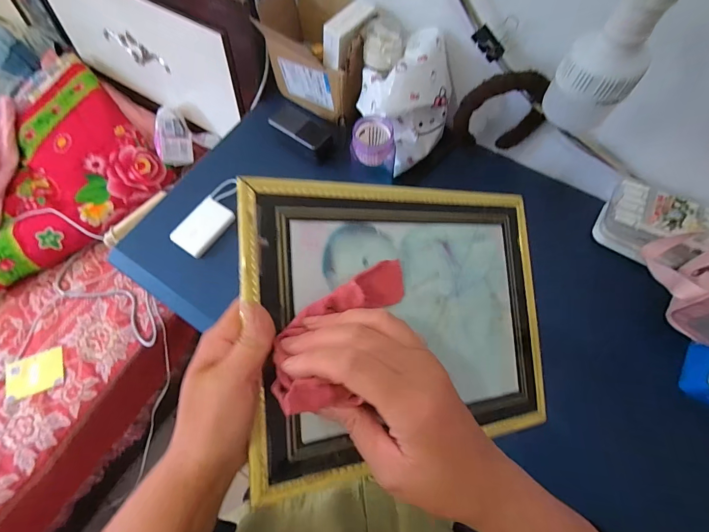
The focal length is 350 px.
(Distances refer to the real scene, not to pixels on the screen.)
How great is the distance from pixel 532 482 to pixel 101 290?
1092mm

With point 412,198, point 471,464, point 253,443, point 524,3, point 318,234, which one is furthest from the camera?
point 524,3

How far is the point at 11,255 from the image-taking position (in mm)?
949

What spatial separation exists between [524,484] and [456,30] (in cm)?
63.5

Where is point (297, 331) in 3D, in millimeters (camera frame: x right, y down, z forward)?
(-36, 41, 221)

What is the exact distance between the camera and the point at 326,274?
24.6 centimetres

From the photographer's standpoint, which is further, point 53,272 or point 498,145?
point 53,272

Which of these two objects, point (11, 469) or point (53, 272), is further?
point (53, 272)

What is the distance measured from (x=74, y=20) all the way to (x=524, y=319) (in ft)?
5.290

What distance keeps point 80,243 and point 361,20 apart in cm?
95.5

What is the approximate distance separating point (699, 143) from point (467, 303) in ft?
1.604

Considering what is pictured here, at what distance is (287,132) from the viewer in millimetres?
700

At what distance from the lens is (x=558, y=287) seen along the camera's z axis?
2.466 feet

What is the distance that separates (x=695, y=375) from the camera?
54.2cm

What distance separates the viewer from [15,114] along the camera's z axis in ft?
3.649

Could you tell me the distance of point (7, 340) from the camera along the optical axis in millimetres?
928

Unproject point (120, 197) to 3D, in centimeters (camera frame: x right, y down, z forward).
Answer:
(-66.9, -19.7, 100.5)

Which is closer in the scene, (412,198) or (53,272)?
(412,198)

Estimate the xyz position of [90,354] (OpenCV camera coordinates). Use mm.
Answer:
(-666, 224, 887)

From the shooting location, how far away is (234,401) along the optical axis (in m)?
0.195

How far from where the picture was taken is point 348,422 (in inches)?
7.99

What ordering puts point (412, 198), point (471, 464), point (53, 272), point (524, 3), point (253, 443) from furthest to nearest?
point (53, 272), point (524, 3), point (412, 198), point (253, 443), point (471, 464)

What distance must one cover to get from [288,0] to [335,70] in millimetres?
214
